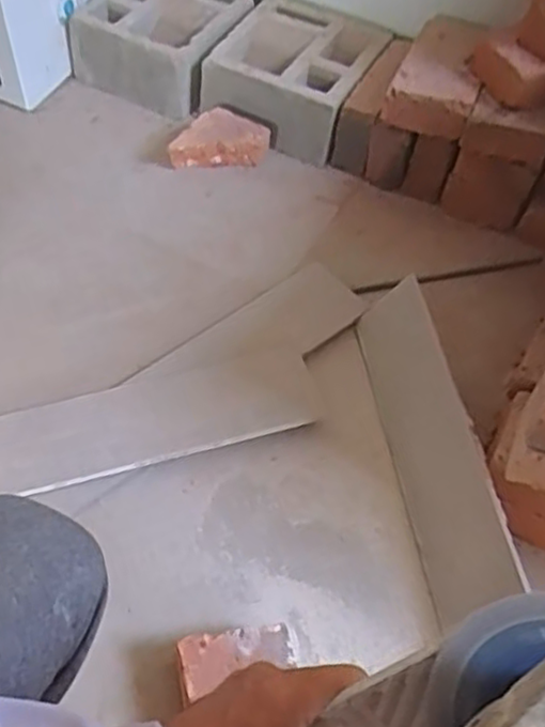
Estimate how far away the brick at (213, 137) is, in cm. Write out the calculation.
Endpoints: (167, 147), (269, 144)
Actual size ≈ 14.5 cm
Apparent size = √((269 − 167)² + (147 − 144)²) = 102 px
Focal length ≈ 740 px
Distance = focal length × actual size / apparent size = 740 × 14.5 / 102 = 105.2 cm
